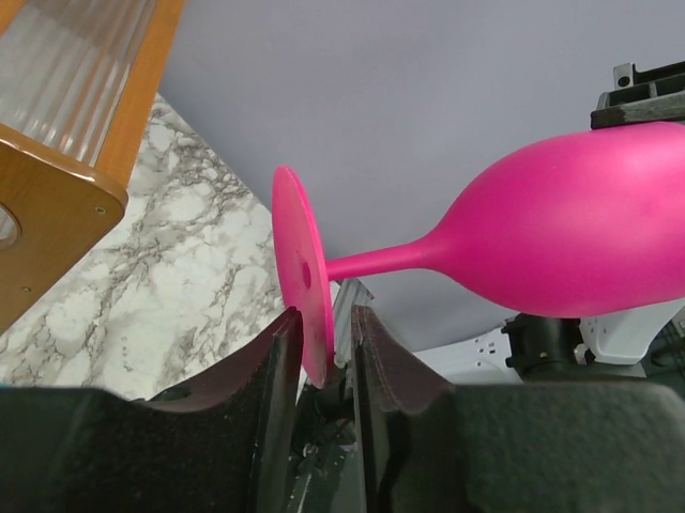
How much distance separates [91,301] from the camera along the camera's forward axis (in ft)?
1.625

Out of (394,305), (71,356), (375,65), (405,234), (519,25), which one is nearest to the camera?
(71,356)

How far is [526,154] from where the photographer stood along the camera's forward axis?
0.536 ft

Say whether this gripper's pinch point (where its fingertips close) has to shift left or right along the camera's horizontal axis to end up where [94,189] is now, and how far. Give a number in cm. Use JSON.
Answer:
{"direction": "left", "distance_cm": 12.9}

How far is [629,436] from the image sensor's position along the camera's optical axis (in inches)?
1.22

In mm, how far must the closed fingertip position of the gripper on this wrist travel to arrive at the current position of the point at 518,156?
97

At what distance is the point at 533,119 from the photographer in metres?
0.640

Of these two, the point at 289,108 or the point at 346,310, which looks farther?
the point at 346,310

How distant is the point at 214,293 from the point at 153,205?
0.512 ft

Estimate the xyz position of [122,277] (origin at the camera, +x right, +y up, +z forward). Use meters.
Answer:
(-0.288, -0.020, 0.536)

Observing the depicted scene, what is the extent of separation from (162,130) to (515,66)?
1.817 ft

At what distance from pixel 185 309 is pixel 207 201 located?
0.653ft

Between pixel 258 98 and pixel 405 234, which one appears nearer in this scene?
pixel 258 98

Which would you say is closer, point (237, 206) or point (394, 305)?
point (237, 206)

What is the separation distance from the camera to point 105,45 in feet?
0.953

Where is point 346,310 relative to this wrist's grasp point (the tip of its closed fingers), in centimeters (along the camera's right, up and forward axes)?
(0.7, -8.1, 71.3)

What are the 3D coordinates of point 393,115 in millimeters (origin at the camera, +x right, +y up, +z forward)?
(77, 239, 685)

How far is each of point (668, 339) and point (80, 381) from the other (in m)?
0.733

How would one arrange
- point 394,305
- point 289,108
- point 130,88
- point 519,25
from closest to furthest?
point 130,88 → point 519,25 → point 289,108 → point 394,305

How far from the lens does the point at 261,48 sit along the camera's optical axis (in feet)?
2.183

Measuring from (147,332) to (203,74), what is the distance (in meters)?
0.448

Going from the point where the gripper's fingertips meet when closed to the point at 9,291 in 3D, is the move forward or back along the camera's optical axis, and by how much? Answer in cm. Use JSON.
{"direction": "forward", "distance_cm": 16.4}

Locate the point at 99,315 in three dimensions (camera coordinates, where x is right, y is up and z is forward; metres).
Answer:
(-0.295, -0.064, 0.496)

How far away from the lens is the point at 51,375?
1.432 feet

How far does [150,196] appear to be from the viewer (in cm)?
61.6

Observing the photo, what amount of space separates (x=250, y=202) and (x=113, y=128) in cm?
51.5

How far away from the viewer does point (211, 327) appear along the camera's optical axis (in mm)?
608
